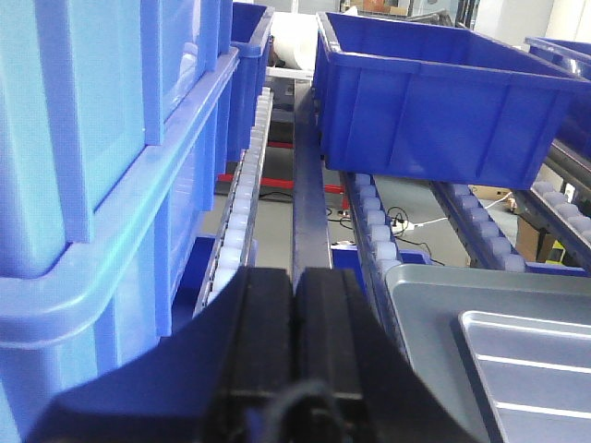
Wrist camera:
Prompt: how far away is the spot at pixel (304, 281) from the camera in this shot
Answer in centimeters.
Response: 10.4 centimeters

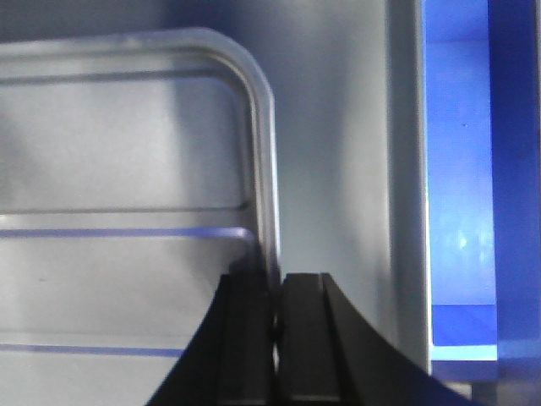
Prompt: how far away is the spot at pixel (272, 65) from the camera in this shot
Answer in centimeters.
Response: 14.9 centimeters

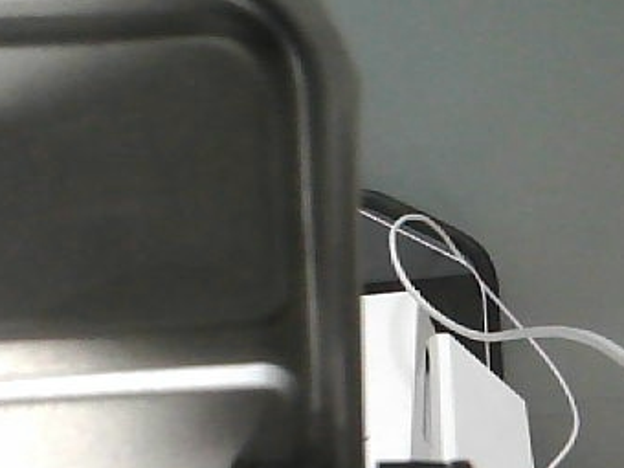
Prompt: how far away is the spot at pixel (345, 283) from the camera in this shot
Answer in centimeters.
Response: 12.6 centimeters

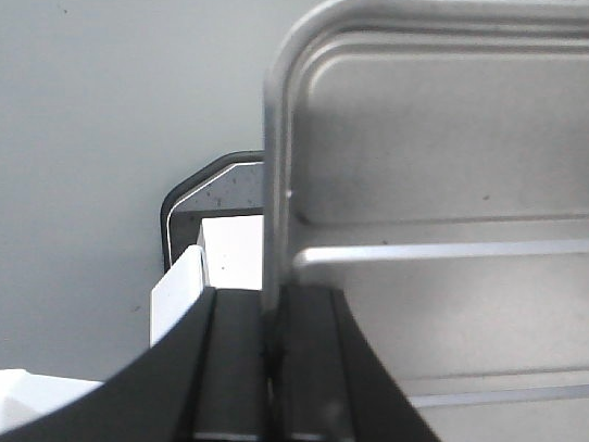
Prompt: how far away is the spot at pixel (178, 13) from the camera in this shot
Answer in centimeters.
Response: 93.8 centimeters

